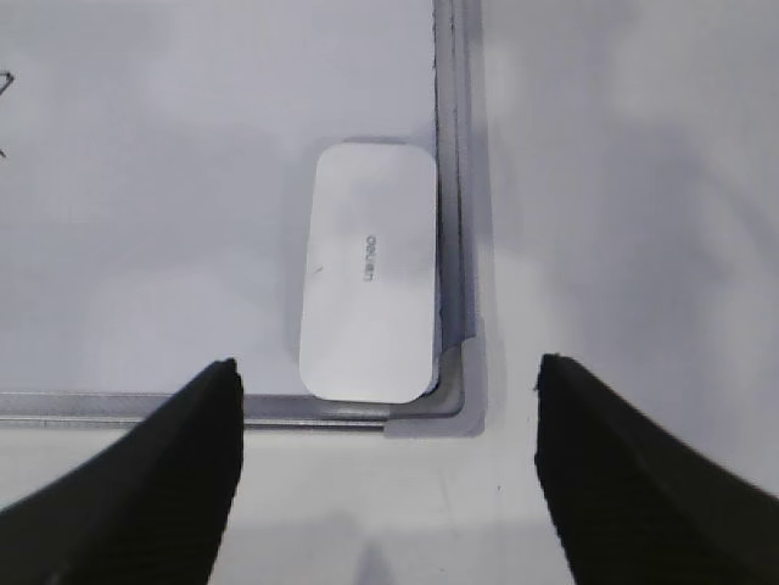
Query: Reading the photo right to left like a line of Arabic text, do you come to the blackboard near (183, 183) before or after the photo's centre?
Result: after
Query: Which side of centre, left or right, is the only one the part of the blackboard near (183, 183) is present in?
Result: left
